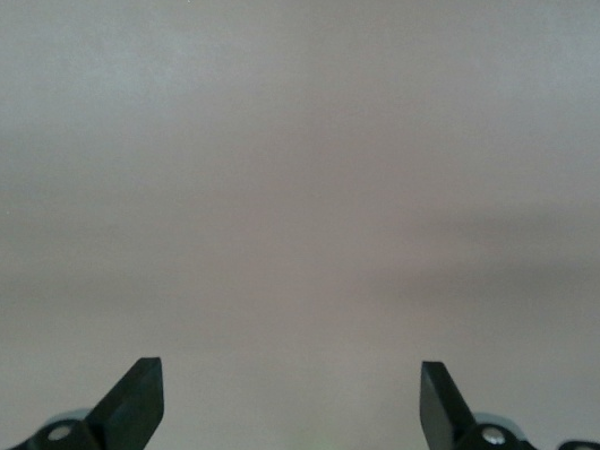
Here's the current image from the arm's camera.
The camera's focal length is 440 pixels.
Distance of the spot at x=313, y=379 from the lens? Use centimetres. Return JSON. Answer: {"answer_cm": 64.1}
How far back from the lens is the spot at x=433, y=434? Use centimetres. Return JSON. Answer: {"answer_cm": 12.8}
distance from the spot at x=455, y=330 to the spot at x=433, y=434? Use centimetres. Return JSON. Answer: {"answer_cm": 52.3}
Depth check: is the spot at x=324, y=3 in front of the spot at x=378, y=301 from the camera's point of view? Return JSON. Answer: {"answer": true}
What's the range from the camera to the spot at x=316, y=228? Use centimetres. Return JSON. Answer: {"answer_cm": 59.5}
